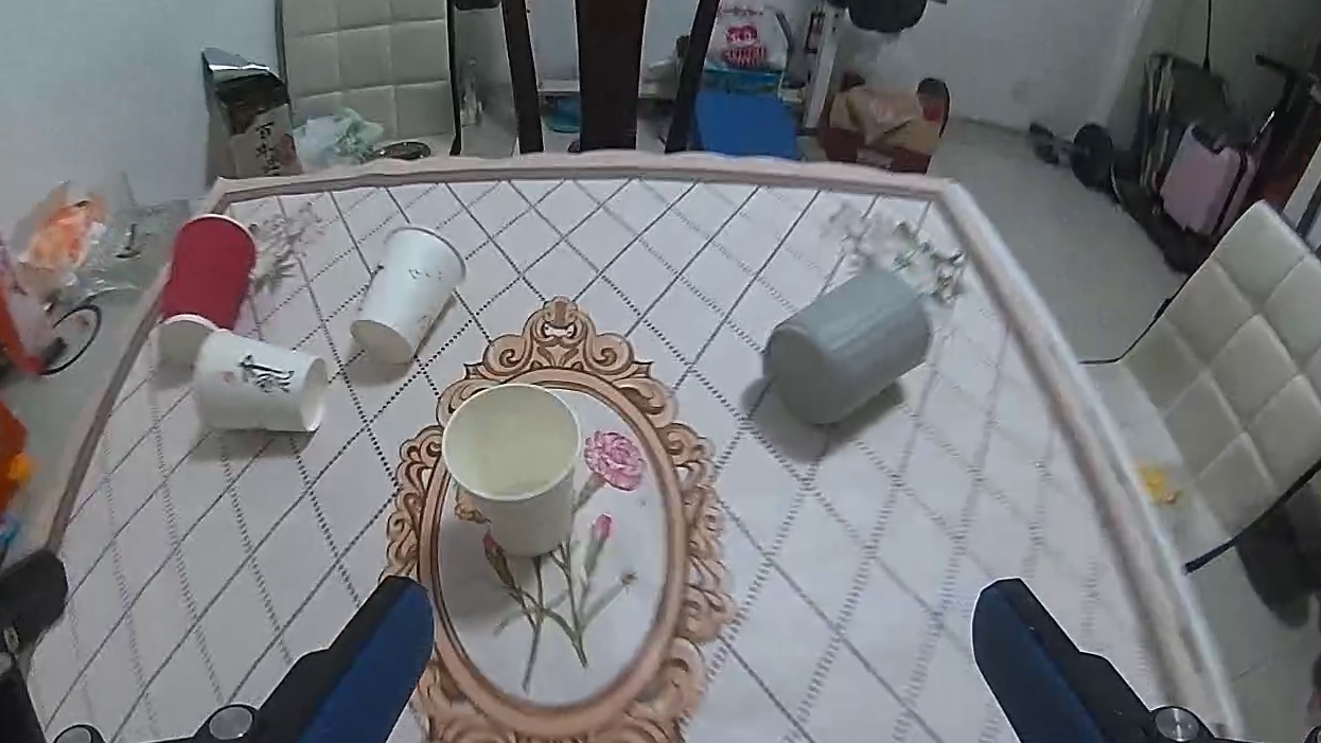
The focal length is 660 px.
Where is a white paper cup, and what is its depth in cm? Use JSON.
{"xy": [256, 386], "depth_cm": 36.2}
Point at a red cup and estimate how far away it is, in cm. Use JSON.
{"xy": [214, 257], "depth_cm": 42.2}
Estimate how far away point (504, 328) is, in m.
0.491
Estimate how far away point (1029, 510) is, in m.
0.434
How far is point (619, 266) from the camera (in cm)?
55.2
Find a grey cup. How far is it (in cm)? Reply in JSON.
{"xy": [844, 348], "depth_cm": 41.4}
